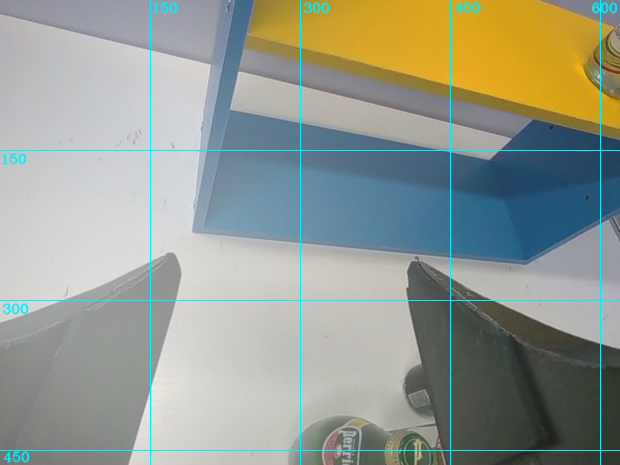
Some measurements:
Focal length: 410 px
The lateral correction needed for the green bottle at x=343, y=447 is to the right.
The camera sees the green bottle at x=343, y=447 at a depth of 11.7 in.
